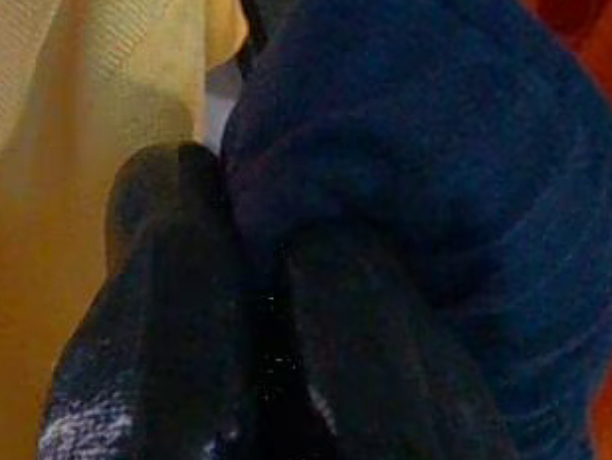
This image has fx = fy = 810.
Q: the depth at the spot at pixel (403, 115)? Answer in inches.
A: about 3.1 inches
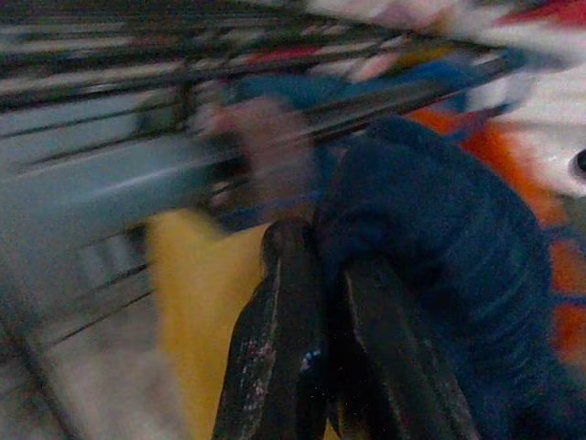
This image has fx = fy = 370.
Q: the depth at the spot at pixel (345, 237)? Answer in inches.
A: about 3.0 inches
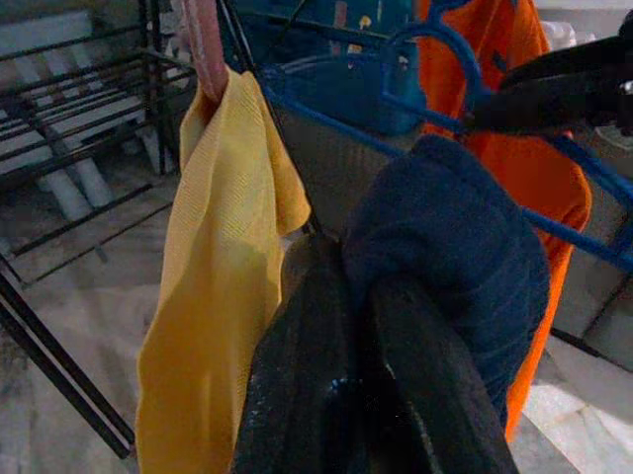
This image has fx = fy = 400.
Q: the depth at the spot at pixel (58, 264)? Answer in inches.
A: about 41.3 inches
